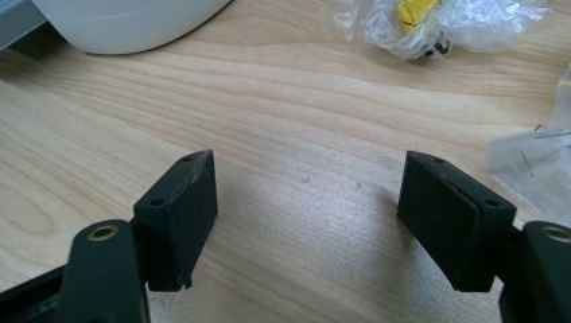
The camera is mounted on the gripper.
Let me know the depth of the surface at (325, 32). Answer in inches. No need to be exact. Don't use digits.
Six inches.
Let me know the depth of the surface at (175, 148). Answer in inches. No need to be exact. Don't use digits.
Five inches.
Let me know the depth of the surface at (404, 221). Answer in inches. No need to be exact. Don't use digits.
Four inches.
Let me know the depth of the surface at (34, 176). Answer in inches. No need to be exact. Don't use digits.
Four inches.
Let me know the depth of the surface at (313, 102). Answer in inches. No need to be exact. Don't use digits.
Five inches.
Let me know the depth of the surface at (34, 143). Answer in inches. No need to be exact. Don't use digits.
Five inches.
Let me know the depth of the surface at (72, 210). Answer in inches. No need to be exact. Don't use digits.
Four inches.
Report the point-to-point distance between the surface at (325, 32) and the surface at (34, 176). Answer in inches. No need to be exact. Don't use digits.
Six inches.
